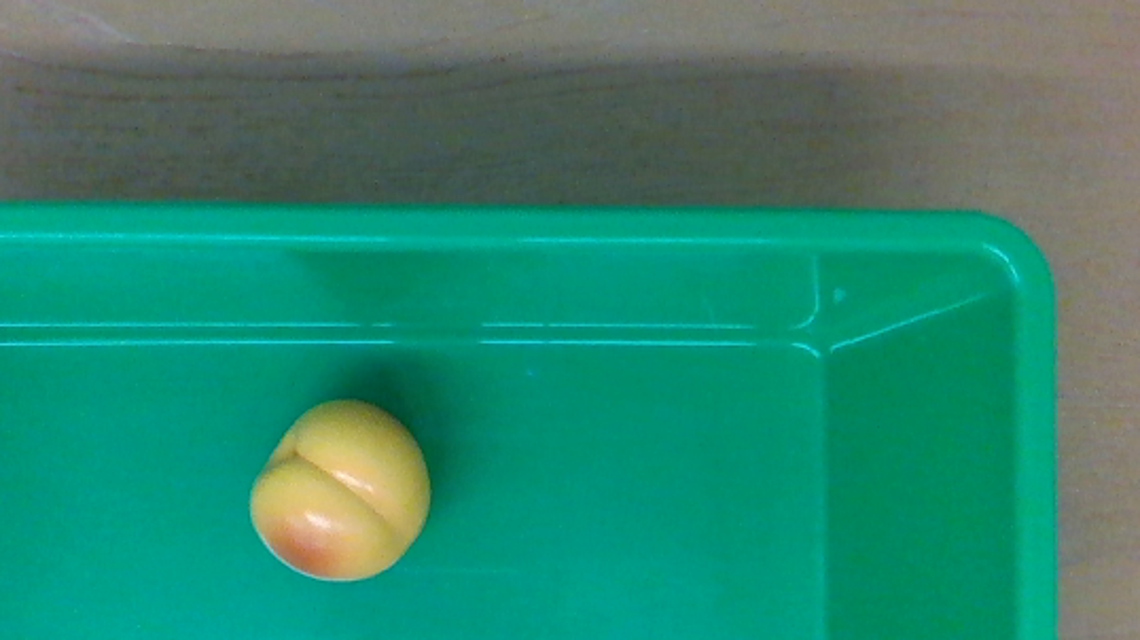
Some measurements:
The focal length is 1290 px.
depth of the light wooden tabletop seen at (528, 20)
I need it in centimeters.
48.2
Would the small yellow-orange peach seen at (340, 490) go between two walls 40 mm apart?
no
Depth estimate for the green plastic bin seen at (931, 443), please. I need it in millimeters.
414
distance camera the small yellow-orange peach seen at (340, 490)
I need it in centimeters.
42.9
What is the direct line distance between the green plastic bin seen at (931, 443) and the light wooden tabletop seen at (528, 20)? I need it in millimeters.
213
